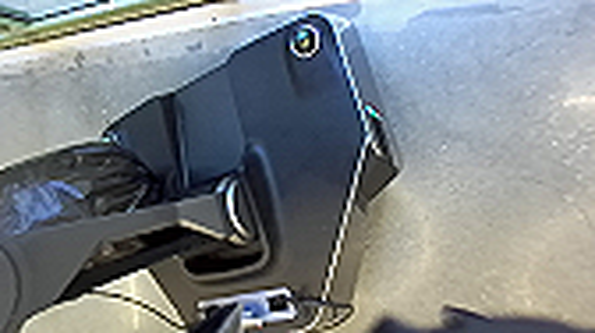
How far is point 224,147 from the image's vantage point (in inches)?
25.80

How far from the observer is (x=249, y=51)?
0.602m

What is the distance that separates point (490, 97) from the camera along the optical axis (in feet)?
2.295

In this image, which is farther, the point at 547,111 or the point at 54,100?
the point at 54,100

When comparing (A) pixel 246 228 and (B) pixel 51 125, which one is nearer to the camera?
(A) pixel 246 228

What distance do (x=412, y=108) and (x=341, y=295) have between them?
451mm

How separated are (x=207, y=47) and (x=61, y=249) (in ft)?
2.411

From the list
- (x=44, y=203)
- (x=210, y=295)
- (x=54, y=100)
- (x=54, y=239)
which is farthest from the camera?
(x=54, y=100)

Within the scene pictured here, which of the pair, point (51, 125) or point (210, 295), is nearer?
point (210, 295)

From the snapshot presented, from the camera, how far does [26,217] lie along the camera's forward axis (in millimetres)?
454

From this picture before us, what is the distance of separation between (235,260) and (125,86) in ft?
2.606

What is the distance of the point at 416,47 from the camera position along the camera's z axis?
0.745 meters

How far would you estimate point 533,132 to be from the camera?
26.59 inches

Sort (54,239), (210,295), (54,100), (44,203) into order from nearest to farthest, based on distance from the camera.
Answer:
(54,239), (44,203), (210,295), (54,100)

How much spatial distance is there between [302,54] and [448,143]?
404 mm

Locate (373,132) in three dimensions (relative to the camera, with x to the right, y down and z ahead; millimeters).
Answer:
(127, -56, 528)

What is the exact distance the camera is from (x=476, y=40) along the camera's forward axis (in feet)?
2.304

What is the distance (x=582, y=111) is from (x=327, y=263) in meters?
0.602

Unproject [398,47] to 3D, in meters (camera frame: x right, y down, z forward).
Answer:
(0.241, -0.282, 0.758)

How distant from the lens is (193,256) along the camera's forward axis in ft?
2.096

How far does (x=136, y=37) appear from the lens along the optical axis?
1046 millimetres

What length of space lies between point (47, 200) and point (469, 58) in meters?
0.839

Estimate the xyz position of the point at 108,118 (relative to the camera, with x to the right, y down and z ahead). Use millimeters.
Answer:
(-655, -167, 1112)
